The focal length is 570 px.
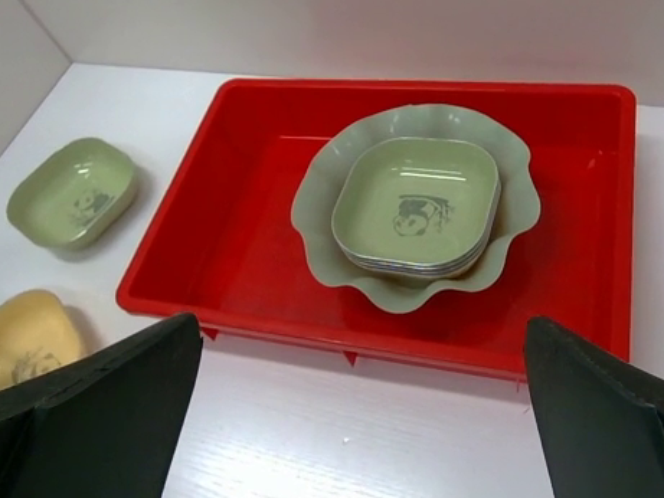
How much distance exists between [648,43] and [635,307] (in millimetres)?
252

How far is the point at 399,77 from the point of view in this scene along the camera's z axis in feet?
2.19

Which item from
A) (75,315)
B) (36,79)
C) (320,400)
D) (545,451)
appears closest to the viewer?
(545,451)

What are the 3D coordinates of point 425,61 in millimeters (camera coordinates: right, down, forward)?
(106, -212, 631)

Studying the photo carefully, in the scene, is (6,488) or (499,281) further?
(499,281)

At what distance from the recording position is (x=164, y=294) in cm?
56.5

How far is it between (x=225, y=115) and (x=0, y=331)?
33.0 cm

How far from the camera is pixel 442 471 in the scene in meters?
0.44

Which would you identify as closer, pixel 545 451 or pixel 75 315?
pixel 545 451

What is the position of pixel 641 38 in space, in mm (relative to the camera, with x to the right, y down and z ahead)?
(291, -199, 507)

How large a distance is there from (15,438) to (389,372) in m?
0.44

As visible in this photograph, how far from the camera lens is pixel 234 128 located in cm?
64.8

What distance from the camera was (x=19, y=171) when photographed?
787mm

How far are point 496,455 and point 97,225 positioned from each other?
0.49 metres

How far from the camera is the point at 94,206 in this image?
70.9cm

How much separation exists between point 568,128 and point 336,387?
33.7 cm

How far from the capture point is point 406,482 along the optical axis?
0.45m

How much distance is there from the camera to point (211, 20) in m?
0.70

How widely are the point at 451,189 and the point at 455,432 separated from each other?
8.85 inches

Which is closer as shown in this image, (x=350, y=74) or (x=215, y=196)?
(x=215, y=196)

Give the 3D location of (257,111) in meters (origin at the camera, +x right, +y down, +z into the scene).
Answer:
(-0.084, -0.156, 0.655)

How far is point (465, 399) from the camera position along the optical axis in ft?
1.53

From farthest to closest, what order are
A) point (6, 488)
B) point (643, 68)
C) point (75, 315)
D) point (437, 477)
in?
1. point (75, 315)
2. point (643, 68)
3. point (437, 477)
4. point (6, 488)
